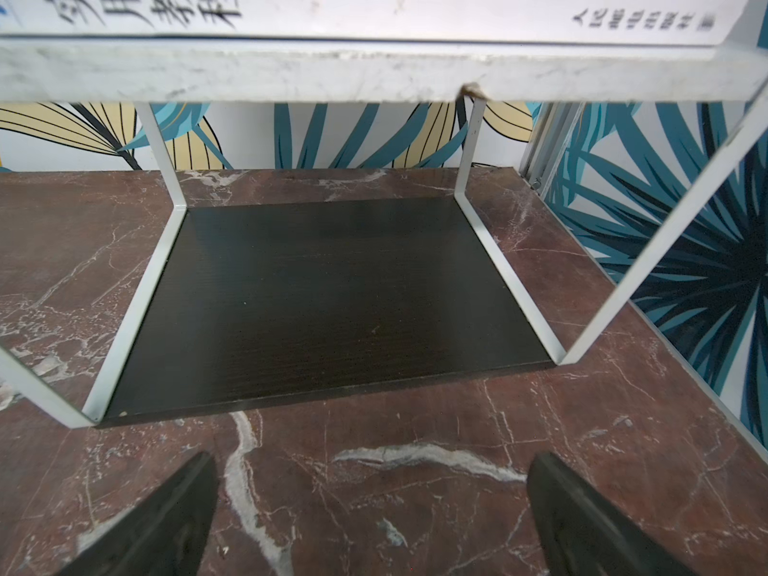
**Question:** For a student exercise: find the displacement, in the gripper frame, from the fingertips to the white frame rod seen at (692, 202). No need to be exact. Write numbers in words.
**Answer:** thirteen centimetres to the right; six centimetres up; seven centimetres forward

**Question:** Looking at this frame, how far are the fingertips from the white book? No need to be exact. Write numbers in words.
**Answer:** sixteen centimetres

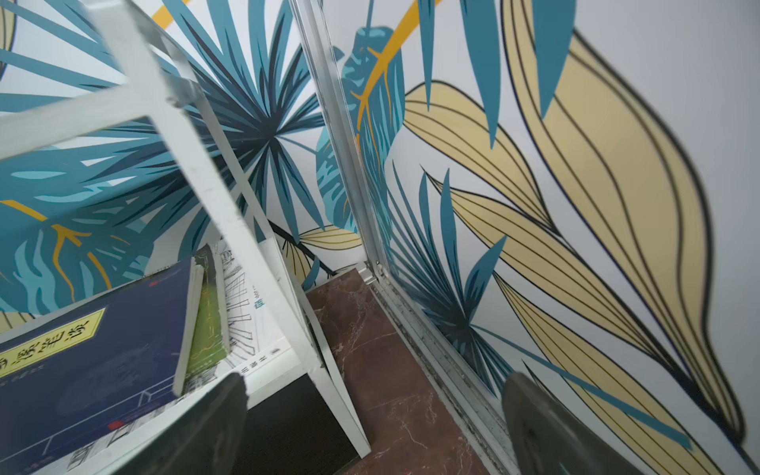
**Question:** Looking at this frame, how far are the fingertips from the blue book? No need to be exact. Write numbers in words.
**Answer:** twenty-three centimetres

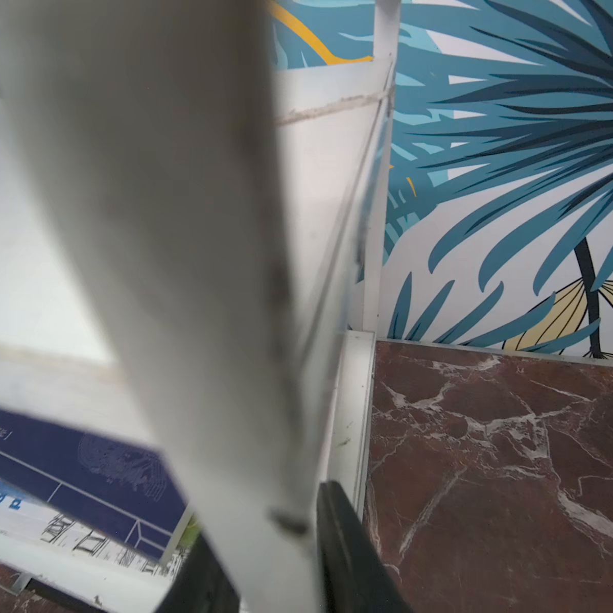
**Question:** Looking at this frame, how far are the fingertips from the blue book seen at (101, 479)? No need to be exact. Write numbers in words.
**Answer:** thirteen centimetres

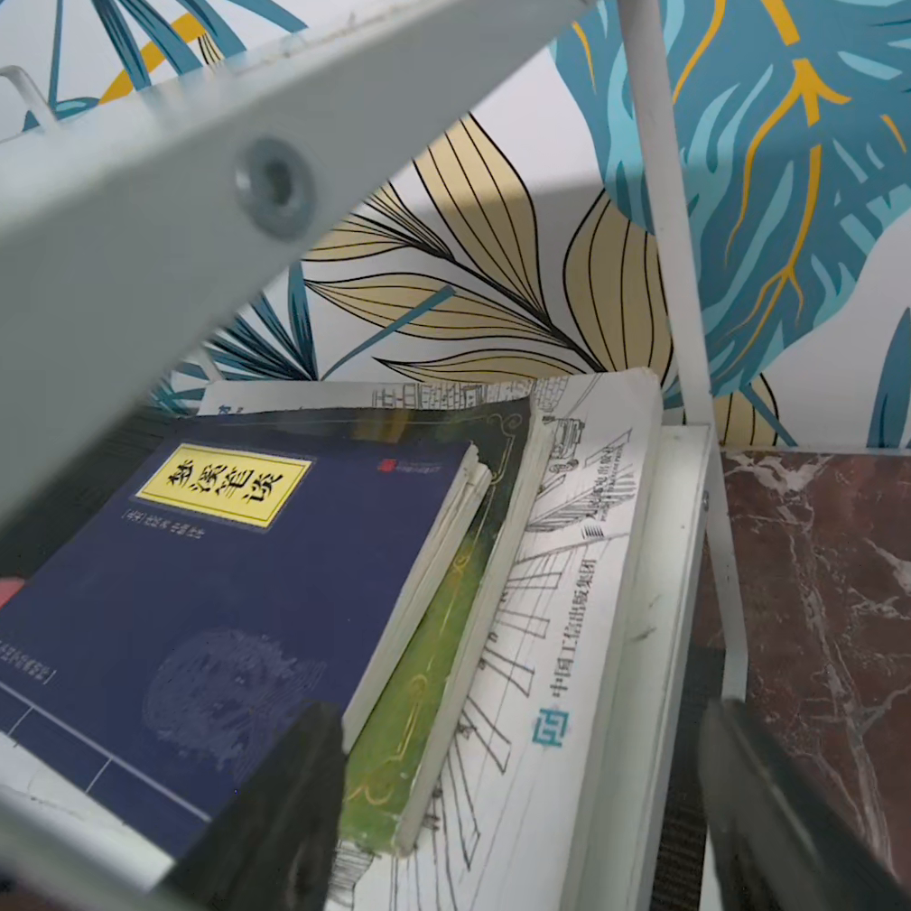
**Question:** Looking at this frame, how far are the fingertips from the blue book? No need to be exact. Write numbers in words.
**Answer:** fifteen centimetres

